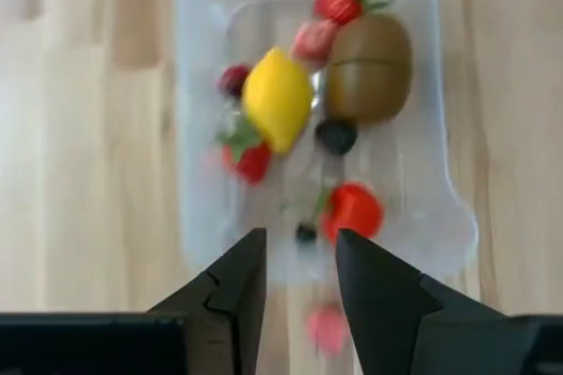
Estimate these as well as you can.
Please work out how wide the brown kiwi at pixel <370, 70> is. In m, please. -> 0.048 meters
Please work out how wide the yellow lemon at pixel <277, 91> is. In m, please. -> 0.045 meters
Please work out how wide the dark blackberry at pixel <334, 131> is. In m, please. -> 0.027 meters
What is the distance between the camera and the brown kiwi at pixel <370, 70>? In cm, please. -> 19.1 centimeters
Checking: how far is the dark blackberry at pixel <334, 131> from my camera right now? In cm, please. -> 22.4 centimeters
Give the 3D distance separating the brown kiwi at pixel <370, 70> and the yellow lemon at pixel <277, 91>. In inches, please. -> 2.1 inches
